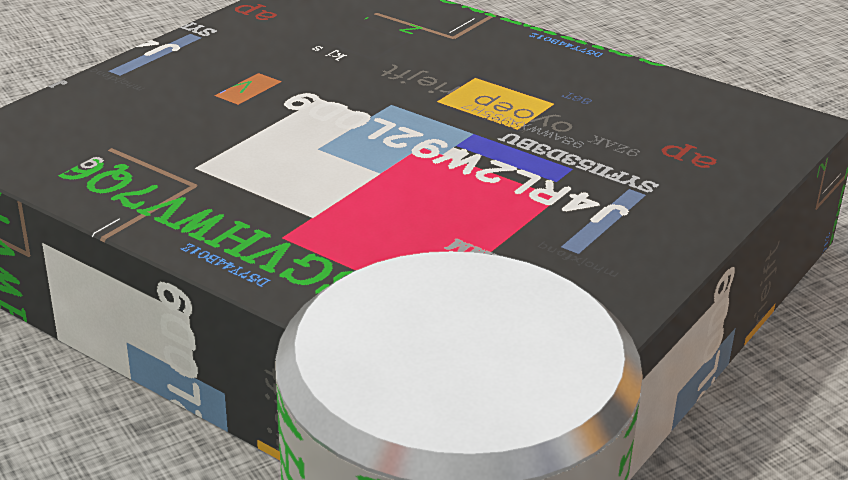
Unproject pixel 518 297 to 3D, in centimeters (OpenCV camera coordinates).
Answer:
(2.0, 1.2, 27.8)

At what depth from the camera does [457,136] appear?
0.457 m

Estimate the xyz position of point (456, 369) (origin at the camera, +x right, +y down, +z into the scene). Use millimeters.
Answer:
(6, 25, 257)

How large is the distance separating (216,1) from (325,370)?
0.465 meters

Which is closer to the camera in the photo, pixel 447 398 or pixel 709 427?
pixel 447 398

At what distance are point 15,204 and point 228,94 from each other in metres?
0.095

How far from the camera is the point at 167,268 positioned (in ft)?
1.264

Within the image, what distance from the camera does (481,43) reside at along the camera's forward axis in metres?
0.523

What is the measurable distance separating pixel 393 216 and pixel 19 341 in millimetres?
136

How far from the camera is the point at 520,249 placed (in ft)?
1.305

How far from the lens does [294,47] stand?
1.692ft

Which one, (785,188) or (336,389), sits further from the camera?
(785,188)

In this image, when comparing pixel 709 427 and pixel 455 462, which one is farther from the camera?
pixel 709 427

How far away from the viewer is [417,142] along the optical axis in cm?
45.3

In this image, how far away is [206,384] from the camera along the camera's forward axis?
0.398 meters

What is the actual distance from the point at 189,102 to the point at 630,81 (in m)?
0.165

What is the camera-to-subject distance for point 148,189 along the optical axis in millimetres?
423

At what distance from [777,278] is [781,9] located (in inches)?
11.24

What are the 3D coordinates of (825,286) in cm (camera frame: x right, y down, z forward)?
(14.6, 1.7, 47.8)

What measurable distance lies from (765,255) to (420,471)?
22.6 centimetres

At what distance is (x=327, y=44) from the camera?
0.519 m
